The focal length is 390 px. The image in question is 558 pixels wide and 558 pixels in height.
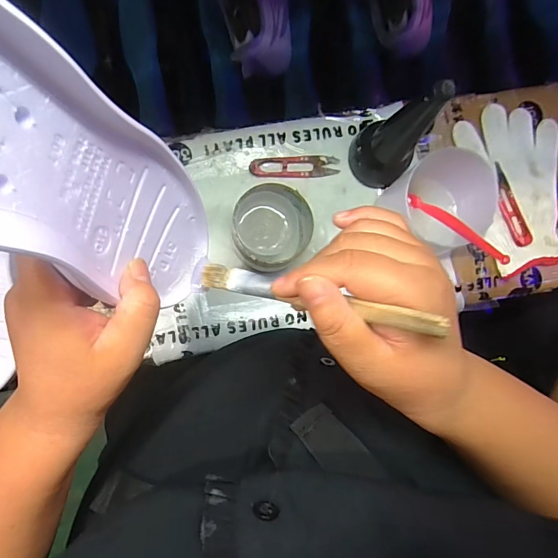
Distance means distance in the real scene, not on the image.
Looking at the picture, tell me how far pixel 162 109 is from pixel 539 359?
2.106 ft

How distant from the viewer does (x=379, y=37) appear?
0.56 m

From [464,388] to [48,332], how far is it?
22.8 cm

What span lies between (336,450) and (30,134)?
22.7cm

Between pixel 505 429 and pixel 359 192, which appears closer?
pixel 505 429

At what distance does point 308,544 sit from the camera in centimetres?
16.7

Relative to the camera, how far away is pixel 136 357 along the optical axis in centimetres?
21.4

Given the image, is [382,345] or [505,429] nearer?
[382,345]

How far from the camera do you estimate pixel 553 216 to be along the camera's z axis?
1.693ft

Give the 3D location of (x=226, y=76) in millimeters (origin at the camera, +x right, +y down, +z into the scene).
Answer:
(-70, -254, 530)

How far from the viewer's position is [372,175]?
0.47 meters

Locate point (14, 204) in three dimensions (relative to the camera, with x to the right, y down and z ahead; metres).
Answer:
(-0.100, -0.027, 0.145)

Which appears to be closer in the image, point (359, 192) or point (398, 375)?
point (398, 375)

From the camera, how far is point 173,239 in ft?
0.83

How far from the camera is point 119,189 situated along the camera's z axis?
0.20 metres

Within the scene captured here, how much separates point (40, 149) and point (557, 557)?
0.895 ft

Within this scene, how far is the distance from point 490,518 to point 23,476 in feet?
0.84

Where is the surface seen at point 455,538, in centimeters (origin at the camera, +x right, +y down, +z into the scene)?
(8.3, 12.3, 17.7)

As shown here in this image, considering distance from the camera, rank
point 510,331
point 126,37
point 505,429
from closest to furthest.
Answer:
point 505,429 < point 126,37 < point 510,331

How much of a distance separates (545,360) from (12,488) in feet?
2.21

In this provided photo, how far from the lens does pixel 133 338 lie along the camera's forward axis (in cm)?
20.9

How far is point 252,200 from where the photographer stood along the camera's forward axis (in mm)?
412

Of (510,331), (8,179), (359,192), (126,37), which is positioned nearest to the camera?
(8,179)
